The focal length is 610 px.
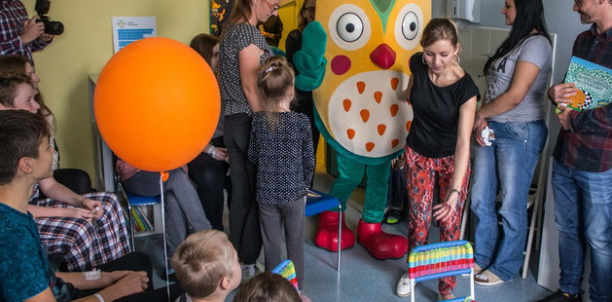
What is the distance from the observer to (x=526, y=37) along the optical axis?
2.64 meters

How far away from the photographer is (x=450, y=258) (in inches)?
91.8

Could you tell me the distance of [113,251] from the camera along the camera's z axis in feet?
9.07

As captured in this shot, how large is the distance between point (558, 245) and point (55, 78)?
307 centimetres

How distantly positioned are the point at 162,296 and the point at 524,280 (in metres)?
1.89

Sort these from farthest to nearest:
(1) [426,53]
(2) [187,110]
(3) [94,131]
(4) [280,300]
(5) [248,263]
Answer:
1. (3) [94,131]
2. (5) [248,263]
3. (1) [426,53]
4. (2) [187,110]
5. (4) [280,300]

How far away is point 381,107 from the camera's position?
3.10 metres

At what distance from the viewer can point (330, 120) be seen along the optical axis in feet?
10.5

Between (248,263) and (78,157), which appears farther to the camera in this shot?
(78,157)

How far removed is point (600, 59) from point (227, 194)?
7.25ft

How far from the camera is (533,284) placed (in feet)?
9.90

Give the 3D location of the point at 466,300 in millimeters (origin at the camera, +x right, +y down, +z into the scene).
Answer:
(612, 570, 2303)

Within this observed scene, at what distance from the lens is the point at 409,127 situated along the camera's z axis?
315cm

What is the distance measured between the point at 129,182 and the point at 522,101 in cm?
190

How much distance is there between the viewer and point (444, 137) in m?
2.68

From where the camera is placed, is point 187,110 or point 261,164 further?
point 261,164

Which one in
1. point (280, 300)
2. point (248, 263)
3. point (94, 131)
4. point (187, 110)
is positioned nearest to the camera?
point (280, 300)

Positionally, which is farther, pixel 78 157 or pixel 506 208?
pixel 78 157

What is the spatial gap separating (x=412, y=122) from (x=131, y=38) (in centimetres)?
198

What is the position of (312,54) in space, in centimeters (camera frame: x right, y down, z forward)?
(3, -48, 299)

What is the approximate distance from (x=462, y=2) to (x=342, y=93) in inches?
47.5

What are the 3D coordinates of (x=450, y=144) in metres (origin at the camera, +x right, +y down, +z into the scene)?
(0.64, -0.03, 2.69)

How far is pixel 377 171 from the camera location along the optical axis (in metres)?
3.26
